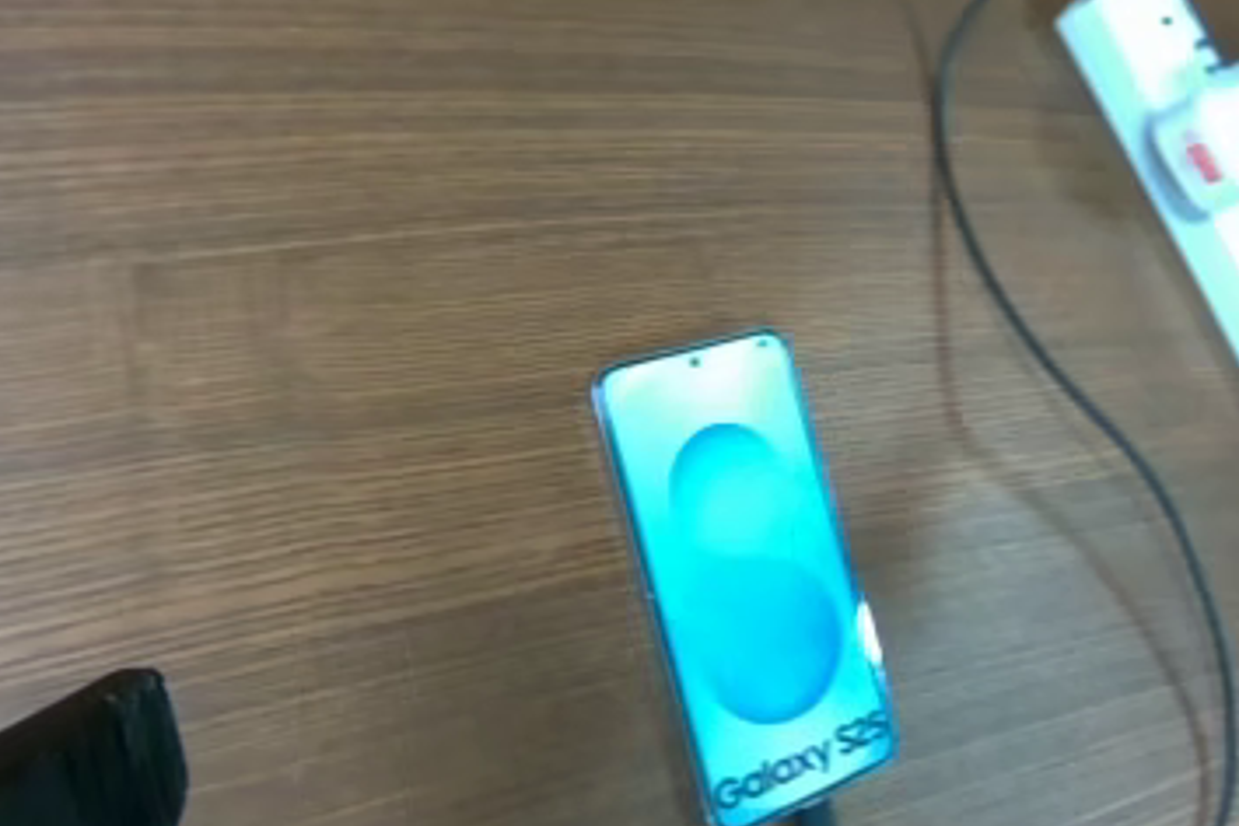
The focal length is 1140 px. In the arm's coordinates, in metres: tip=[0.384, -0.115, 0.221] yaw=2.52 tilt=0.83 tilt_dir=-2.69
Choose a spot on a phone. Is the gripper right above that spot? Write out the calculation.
Phone: pixel (757, 603)
Going straight down, the gripper lands at: (316, 652)
Offset right in the picture ≈ 0.130 m
Offset up in the picture ≈ 0.016 m
Picture right, in the arm's axes = (cos(yaw), sin(yaw)) = (cos(2.52), sin(2.52)) = (-0.813, 0.582)
Picture up, in the arm's axes = (-sin(yaw), cos(yaw)) = (-0.582, -0.813)
Move = offset right × picture right + offset up × picture up = 0.130 × (-0.813, 0.582) + 0.016 × (-0.582, -0.813) = (-0.115, 0.063) m
Goal = tip + move = (0.384, -0.115) + (-0.115, 0.063) = (0.269, -0.052) m
Distance to move = √((-0.115)² + 0.063²) = 0.131 m
Lined up (within 0.02 m)? 0.131 ≥ 0.02, so no
